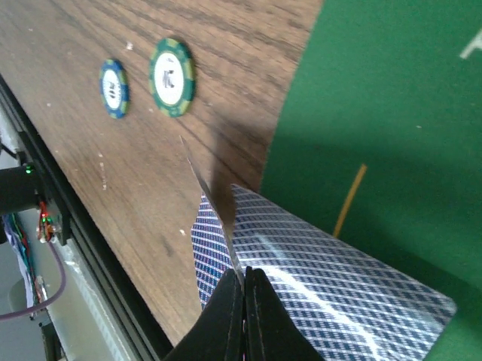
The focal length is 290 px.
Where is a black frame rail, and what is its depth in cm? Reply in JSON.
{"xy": [149, 342], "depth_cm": 26.6}
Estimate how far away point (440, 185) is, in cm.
7.8
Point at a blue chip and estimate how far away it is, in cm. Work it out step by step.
Position in the image: (113, 79)
Endpoints: (108, 59), (119, 117)
Apparent size = √((119 − 108)² + (117 − 59)²) = 59 px
True size ≈ 3.9 cm
Depth = focal length × true size / apparent size = 290 × 3.9 / 59 = 19.2 cm
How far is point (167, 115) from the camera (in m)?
0.162
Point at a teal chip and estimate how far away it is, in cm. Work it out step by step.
Position in the image: (171, 67)
Endpoints: (172, 38), (172, 116)
Apparent size = 116 − 38 = 78 px
True size ≈ 3.9 cm
Depth = focal length × true size / apparent size = 290 × 3.9 / 78 = 14.5 cm
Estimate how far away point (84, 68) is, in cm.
23.6
